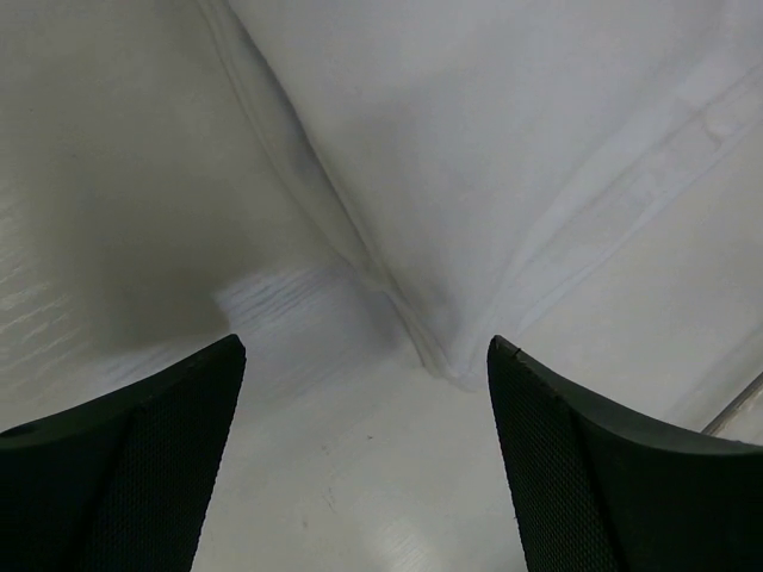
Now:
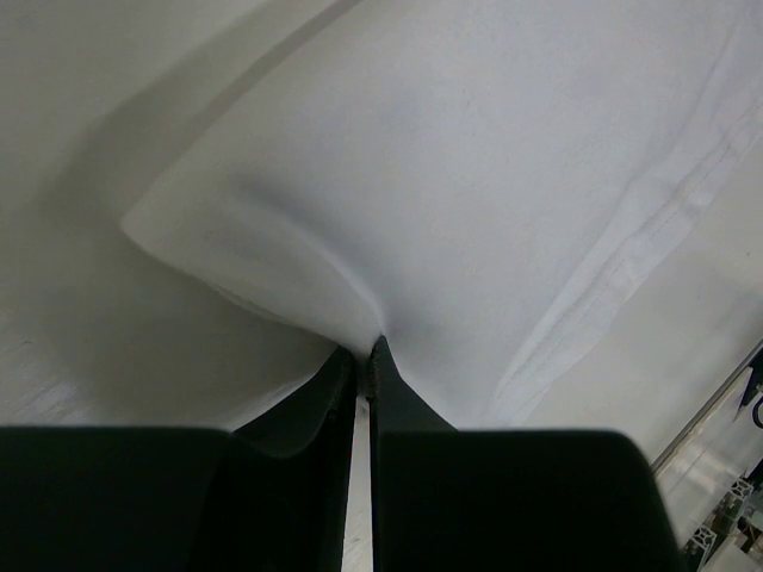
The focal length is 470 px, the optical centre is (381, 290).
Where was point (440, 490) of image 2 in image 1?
on the gripper
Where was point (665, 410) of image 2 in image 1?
[706, 373]
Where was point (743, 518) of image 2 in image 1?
out of view
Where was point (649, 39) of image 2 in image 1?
out of view
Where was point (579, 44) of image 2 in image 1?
out of view
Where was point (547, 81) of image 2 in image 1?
out of view
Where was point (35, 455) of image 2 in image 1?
on the gripper
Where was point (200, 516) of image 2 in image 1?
on the gripper
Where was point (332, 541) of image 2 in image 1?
on the gripper
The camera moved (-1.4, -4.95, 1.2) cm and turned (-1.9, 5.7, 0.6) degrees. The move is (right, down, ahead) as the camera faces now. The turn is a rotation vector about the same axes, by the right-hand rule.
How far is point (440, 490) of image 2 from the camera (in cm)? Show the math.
Match in image 1: it moves with the camera, so can't triangulate
Depth ≈ 3.1 cm
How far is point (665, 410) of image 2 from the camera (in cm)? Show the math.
Match in image 1: (706, 373)
Lens distortion: small
Without the rotation = (706, 373) rotated by (1.9, -5.7, -0.6) degrees = (640, 350)
Shift in y = 350 - 410 = -60 px
Pixels from centre = 350 - 290 = 60 px
Depth = (focal length · move down - pixels from centre · move ahead) / shift = (470 · (-4.95) - 60 · 1.2) / (-60) = (-2326.5 - 72) / (-60) = -2398.5 / (-60) = 40.0 cm
